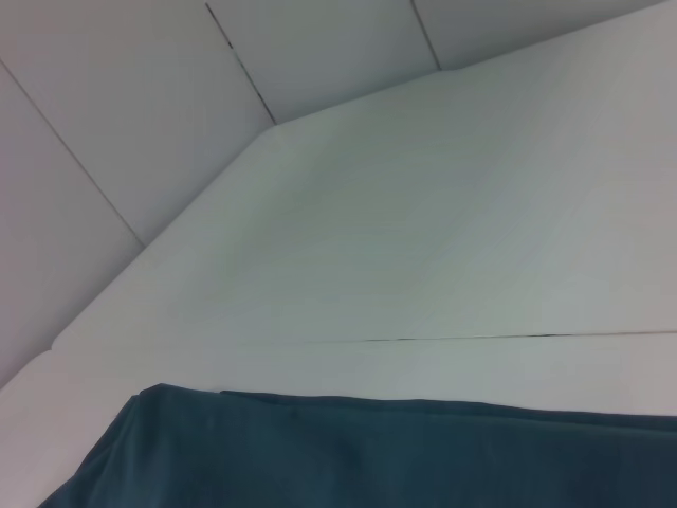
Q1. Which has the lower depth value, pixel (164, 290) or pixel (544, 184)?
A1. pixel (544, 184)

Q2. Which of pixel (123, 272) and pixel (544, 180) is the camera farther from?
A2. pixel (123, 272)

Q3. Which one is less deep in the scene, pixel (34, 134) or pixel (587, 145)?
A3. pixel (587, 145)

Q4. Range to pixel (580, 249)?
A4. roughly 47.5 centimetres

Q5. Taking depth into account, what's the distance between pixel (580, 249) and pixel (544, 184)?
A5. roughly 11.3 centimetres

